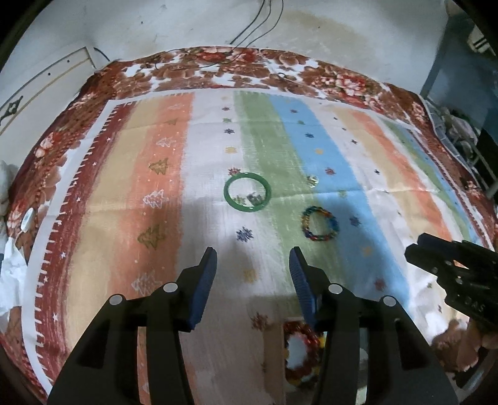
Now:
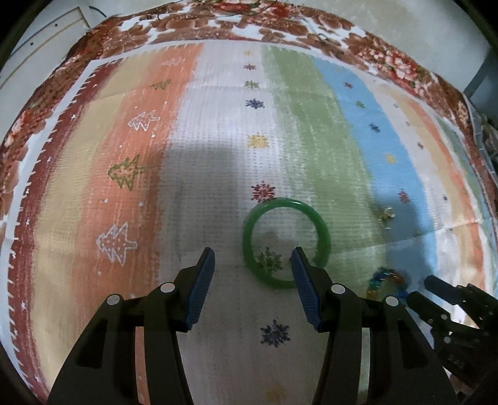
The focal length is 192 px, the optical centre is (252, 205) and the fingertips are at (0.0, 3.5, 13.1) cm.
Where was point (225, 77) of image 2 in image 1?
[211, 116]
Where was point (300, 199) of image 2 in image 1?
[253, 173]
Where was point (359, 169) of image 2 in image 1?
[293, 159]
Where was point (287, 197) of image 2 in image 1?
[247, 173]
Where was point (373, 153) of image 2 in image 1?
[305, 150]
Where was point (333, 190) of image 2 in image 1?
[274, 170]
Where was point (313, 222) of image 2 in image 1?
[262, 183]
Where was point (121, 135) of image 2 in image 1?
[153, 149]
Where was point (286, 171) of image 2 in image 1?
[246, 163]
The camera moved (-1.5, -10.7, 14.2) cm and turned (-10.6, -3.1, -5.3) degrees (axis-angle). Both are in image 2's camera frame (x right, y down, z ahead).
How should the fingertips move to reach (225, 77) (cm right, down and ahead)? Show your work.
Match in image 1: (211, 116)
Lens distortion: too large to triangulate
Depth by eye ≈ 23.3 cm
Right of the camera ≈ -3.9 cm
Down from the camera ≈ -18.8 cm
Offset = (right, down, depth) − fingertips = (-3.9, -18.8, 23.3) − (0.0, 3.5, 13.1) = (-3.9, -22.3, 10.2) cm
Between the fingers? no
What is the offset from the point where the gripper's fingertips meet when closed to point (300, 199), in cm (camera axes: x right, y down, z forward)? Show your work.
Match in image 1: (253, 173)
Lens distortion: small
Without the rotation = (253, 173) rotated by (10.6, 3.1, 5.3) degrees = (269, 136)
Shift in y = 136 − 199 = -63 px
Pixels from centre = 136 − 205 = -69 px
Depth = (focal length × move down − pixels from centre × move ahead) ÷ shift = (192 × (-10.7) − (-69) × 14.2) ÷ (-63) = (-2054.4 − (-979.8)) ÷ (-63) = -1074.6 ÷ (-63) = 17.1 cm
Right of the camera = (x − centre x) × depth ÷ focal length = (300 − 252) × 17.1 ÷ 192 = 4.3 cm
Down from the camera = (y − centre y) × depth ÷ focal length = (199 − 205) × 17.1 ÷ 192 = -0.5 cm
Offset = (right, down, depth) − fingertips = (4.3, -0.5, 17.1) − (0.0, 3.5, 13.1) = (4.3, -4.0, 4.0) cm
Between the fingers? no
